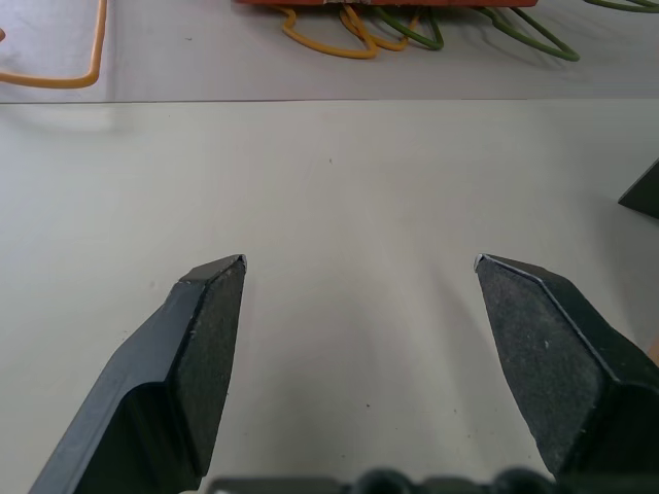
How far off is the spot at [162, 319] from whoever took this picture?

7.0 cm.

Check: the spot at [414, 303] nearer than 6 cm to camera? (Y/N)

N.

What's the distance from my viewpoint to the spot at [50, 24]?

20.6 cm.

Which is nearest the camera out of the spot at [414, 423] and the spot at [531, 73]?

The spot at [414, 423].

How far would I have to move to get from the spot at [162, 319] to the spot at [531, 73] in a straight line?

26.2 cm.

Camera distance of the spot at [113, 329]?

10.9 cm.

